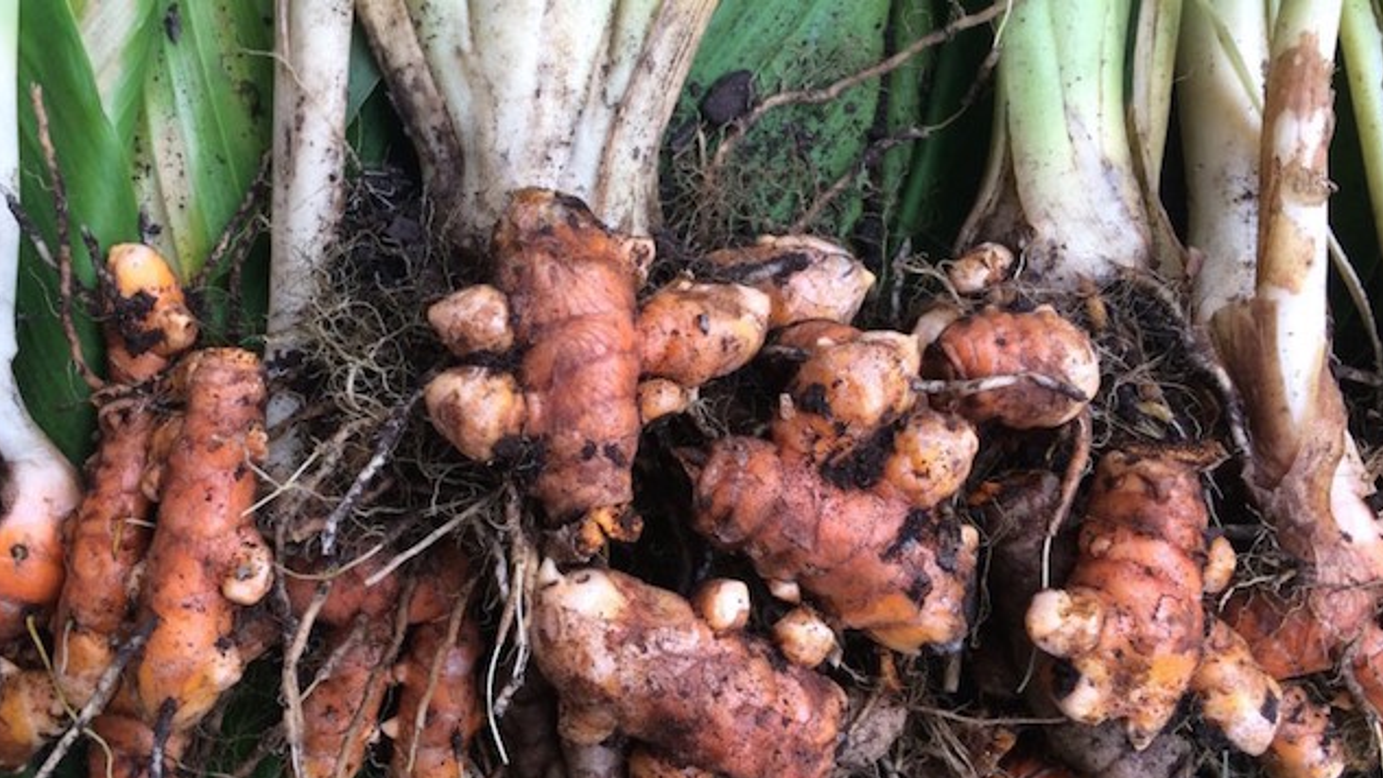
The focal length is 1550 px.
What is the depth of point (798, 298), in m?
0.369
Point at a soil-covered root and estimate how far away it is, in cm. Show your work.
Pixel: (577, 361)
Edge pixels: (529, 484), (634, 239)
Span in pixels = √((634 − 529)² + (484 − 239)²) = 267 px
Actual span ≈ 5.8 cm
Depth = focal length × actual span ÷ span in pixels = 1550 × 5.8 ÷ 267 = 33.7 cm
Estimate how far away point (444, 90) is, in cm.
39.0
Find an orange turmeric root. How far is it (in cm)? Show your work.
Pixel: (204, 540)
Edge pixels: (182, 728), (230, 348)
Span in pixels = √((230 − 182)² + (728 − 348)²) = 383 px
Actual span ≈ 8.5 cm
Depth = focal length × actual span ÷ span in pixels = 1550 × 8.5 ÷ 383 = 34.4 cm
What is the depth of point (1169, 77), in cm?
41.6
